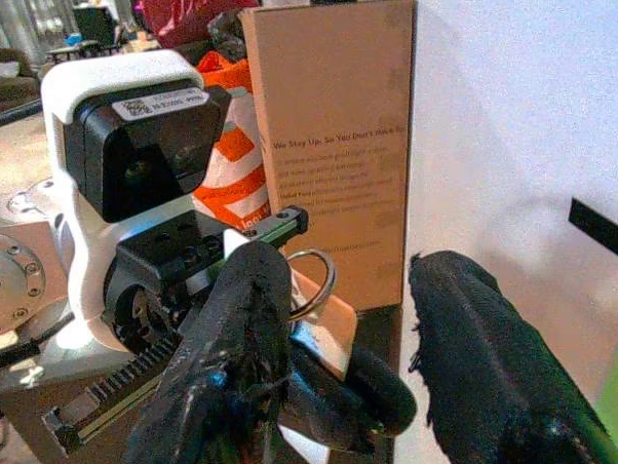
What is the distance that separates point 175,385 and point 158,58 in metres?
0.11

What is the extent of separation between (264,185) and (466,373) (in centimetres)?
69.2

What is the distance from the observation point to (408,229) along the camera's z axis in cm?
57.2

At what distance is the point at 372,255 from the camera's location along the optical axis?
0.58 m

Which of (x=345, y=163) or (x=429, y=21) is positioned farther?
(x=345, y=163)

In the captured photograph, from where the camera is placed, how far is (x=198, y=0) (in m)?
0.89

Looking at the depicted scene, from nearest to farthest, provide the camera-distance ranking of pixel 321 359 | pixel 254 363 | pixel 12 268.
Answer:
pixel 254 363 < pixel 321 359 < pixel 12 268

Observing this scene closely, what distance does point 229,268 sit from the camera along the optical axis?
0.09 meters

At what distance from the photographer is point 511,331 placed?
0.224ft

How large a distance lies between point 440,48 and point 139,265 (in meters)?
0.39

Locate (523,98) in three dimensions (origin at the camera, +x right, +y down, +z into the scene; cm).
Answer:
(16.2, -10.2, 30.6)

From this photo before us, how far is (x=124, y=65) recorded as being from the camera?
123 mm

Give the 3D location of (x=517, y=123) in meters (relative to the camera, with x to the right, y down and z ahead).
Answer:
(0.163, -0.085, 0.316)

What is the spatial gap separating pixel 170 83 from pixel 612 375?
311 mm

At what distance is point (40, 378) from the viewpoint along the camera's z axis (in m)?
0.61

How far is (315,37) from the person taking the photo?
1.463 feet

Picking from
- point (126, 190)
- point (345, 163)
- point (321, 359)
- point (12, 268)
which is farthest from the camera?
point (345, 163)

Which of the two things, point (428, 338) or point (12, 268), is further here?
point (12, 268)

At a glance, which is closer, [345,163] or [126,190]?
[126,190]

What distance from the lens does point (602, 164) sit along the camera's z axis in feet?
0.81

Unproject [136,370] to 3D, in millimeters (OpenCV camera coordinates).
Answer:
(-56, 45, 134)

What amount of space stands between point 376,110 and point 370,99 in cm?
1.6

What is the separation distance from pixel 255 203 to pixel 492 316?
688 millimetres
